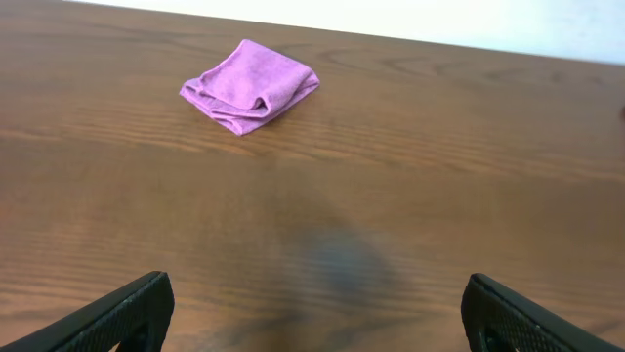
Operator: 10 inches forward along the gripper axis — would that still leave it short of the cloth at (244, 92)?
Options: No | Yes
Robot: Yes
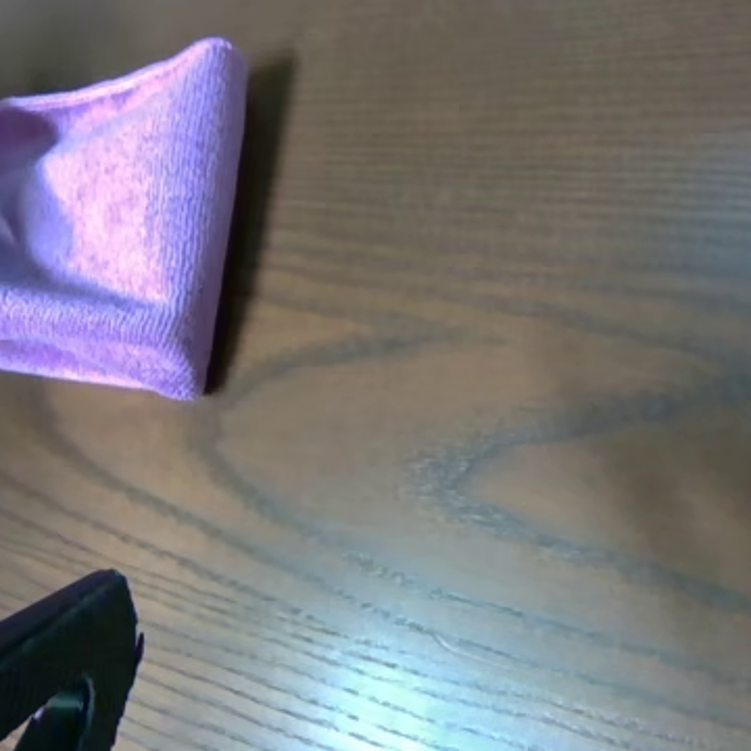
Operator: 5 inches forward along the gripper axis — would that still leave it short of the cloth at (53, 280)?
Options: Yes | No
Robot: Yes
